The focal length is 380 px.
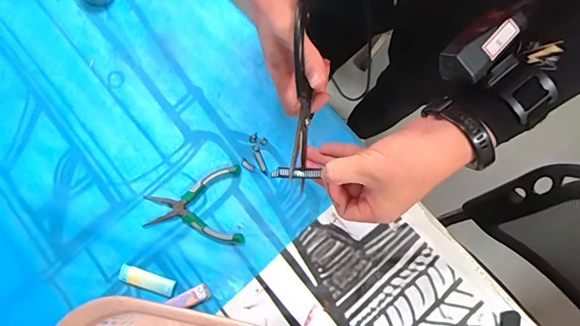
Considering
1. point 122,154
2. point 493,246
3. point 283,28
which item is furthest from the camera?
point 493,246

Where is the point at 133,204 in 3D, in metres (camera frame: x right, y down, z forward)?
(-0.235, 0.062, 0.576)

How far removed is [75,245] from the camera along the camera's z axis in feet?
1.853

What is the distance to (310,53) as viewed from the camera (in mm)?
351

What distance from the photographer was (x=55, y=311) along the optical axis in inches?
21.62

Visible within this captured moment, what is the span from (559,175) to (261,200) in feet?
1.381

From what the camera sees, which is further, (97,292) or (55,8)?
(55,8)

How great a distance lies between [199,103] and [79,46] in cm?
22.9

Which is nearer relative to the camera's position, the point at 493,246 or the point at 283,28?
the point at 283,28

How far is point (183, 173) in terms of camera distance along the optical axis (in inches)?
22.99

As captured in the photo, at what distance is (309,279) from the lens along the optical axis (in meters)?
0.546

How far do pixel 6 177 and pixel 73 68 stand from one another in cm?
19.9

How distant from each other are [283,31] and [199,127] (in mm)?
284

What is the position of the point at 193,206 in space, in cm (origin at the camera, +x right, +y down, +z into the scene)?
(-14.3, 6.5, 57.2)

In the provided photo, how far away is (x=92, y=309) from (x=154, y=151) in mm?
291

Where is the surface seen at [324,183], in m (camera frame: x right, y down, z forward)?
(0.034, 0.020, 0.378)

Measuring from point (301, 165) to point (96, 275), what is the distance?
1.228ft

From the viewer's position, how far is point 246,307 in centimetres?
53.9

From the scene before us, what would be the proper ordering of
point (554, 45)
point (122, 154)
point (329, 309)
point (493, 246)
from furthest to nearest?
point (493, 246) > point (122, 154) > point (329, 309) > point (554, 45)

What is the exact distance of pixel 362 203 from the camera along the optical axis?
0.363 metres

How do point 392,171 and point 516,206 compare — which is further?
point 516,206

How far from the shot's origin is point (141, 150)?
1.952 ft

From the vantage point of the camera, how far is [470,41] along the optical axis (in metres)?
0.298
